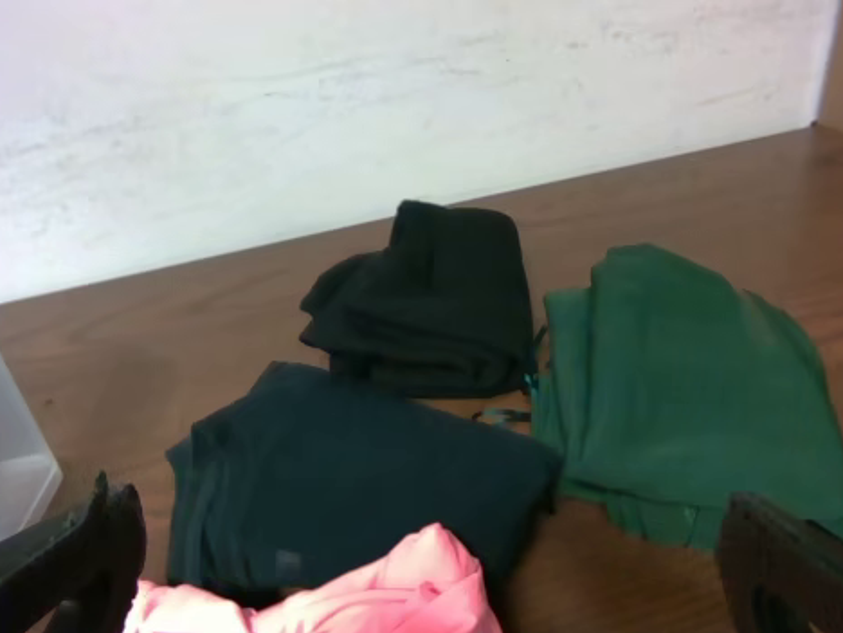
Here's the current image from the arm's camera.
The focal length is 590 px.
[request] If the camera pans left, will the dark green garment near 683,413 drift toward the middle of the frame?
A. no B. yes
[reply] A. no
[request] Which way should the dark green garment near 683,413 slide to get farther from the centre of the photo, right or left?
A. right B. left
[reply] A. right
